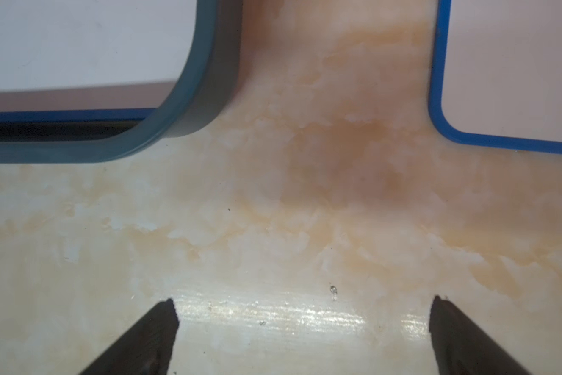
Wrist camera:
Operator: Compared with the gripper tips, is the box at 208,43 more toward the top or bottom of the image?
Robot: Top
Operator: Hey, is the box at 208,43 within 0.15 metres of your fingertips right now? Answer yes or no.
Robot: Yes
